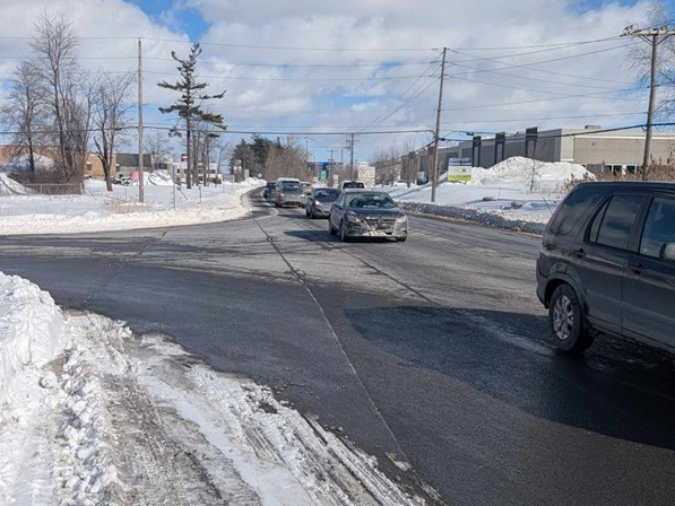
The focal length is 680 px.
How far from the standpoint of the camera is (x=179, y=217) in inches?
1232

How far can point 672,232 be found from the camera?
5.96 metres

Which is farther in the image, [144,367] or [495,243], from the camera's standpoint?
[495,243]

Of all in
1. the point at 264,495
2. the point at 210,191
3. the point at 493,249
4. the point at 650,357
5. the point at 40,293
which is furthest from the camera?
the point at 210,191

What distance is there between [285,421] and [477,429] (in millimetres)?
1450

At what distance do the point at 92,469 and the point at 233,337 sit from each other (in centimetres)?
387

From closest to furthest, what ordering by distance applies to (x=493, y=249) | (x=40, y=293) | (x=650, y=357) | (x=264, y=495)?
(x=264, y=495) → (x=650, y=357) → (x=40, y=293) → (x=493, y=249)

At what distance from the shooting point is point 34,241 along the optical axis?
20409mm

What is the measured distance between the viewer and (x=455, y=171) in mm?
72552

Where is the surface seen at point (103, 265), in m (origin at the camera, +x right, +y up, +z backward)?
(-5.04, -0.28, -14.21)

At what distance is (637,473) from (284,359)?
350 centimetres

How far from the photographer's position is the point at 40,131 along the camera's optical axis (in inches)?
2385

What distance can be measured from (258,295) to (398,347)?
3.68 metres

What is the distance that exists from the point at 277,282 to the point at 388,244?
26.1 ft

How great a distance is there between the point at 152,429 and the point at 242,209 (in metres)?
34.2

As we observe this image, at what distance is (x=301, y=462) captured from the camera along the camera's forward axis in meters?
4.50

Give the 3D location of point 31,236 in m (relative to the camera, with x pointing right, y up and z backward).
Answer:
(-10.54, 0.56, -22.44)

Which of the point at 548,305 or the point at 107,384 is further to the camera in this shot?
the point at 548,305

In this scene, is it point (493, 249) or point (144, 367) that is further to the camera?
point (493, 249)

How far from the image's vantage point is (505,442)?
5020 mm

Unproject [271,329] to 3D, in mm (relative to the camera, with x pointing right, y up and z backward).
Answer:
(-820, -950, -8404)

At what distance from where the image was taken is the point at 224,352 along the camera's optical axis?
725cm

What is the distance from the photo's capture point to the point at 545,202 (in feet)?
132
